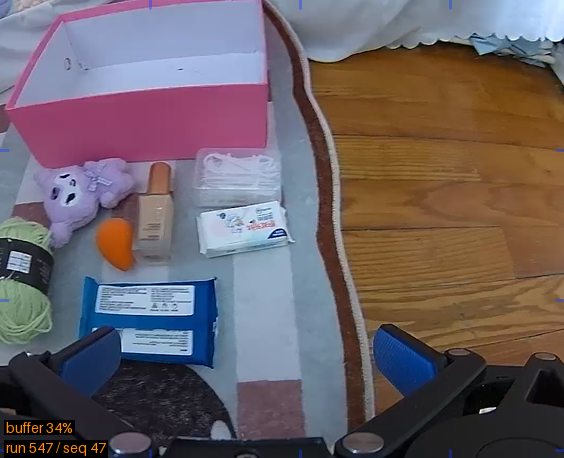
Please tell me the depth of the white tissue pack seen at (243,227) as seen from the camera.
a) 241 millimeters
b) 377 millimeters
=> b)
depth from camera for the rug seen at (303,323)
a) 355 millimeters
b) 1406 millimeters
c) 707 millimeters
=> a)
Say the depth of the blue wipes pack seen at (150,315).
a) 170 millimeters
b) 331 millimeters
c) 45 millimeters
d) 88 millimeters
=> b)
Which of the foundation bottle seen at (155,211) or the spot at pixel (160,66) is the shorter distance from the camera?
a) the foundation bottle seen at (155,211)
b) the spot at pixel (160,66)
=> a)
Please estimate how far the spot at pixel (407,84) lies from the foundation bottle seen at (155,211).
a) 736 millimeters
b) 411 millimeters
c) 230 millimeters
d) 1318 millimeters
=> b)
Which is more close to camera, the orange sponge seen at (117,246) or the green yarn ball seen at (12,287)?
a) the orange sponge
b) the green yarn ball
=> b)
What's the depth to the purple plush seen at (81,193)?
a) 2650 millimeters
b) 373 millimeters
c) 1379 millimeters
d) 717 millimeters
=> b)
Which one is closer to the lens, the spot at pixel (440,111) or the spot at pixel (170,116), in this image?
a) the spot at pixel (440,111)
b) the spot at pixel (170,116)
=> b)
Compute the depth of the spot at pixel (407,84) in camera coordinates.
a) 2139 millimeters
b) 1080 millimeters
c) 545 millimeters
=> c)
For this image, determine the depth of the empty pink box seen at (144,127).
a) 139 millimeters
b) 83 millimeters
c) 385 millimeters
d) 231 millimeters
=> c)
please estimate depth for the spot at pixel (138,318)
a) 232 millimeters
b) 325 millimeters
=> b)
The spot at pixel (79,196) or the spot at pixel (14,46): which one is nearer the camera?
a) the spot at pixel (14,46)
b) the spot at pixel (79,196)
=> b)
